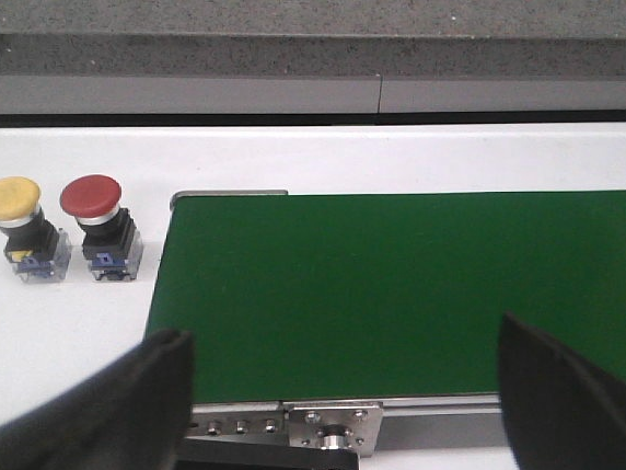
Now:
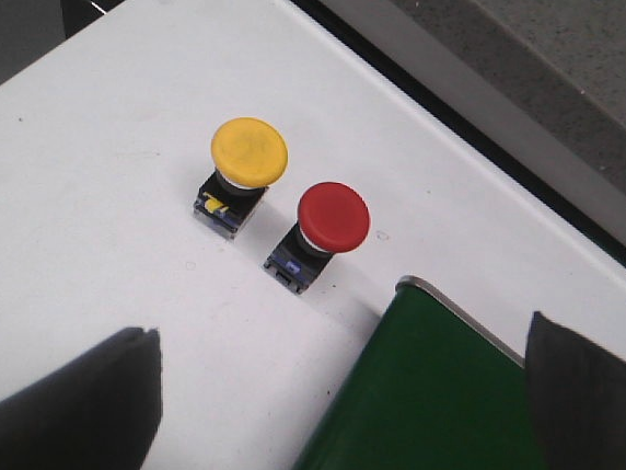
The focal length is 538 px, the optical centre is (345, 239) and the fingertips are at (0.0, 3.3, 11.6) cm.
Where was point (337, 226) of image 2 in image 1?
[94, 198]
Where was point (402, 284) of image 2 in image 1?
[173, 202]
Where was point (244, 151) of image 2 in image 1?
[1, 197]
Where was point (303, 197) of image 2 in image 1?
[61, 197]
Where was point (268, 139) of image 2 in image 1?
[16, 183]
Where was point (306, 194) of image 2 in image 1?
[62, 195]
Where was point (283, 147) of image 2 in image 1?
[30, 181]
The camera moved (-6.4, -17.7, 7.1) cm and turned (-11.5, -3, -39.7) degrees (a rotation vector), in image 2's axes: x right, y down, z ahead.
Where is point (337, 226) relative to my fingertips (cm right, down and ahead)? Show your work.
In image 1: (94, 198)
Lens distortion: small
With the camera's turn undone = (94, 198) rotated by (11.5, 3, 39.7) degrees = (234, -55)
Disparity in y = -55 - 226 = -281 px
Pixels from centre = -55 - 239 = -294 px
Depth = (focal length * move down - pixels from centre * move ahead) / disparity = (538 * (-17.7) - (-294) * 7.1) / (-281) = (-9522.6 - (-2087.4)) / (-281) = -7435.2 / (-281) = 26.5 cm
Right of the camera = (x - centre x) * depth / focal length = (337 - 345) * 26.5 / 538 = -0.4 cm
Down from the camera = (y - centre y) * depth / focal length = (226 - 239) * 26.5 / 538 = -0.6 cm
From the fingertips = (right, down, depth) - fingertips = (-0.4, -0.6, 26.5) - (0.0, 3.3, 11.6) = (-0.4, -3.9, 14.9) cm
Between the fingers? no
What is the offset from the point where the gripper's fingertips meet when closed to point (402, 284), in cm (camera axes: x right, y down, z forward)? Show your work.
In image 1: (173, 202)
Lens distortion: small
With the camera's turn undone = (173, 202) rotated by (11.5, 3, 39.7) degrees = (296, 2)
Disparity in y = 2 - 284 = -282 px
Pixels from centre = 2 - 239 = -237 px
Depth = (focal length * move down - pixels from centre * move ahead) / disparity = (538 * (-17.7) - (-237) * 7.1) / (-282) = (-9522.6 - (-1682.7)) / (-282) = -7839.9 / (-282) = 27.8 cm
Right of the camera = (x - centre x) * depth / focal length = (402 - 345) * 27.8 / 538 = 2.9 cm
Down from the camera = (y - centre y) * depth / focal length = (284 - 239) * 27.8 / 538 = 2.3 cm
From the fingertips = (right, down, depth) - fingertips = (2.9, 2.3, 27.8) - (0.0, 3.3, 11.6) = (2.9, -1.0, 16.2) cm
Between the fingers? no
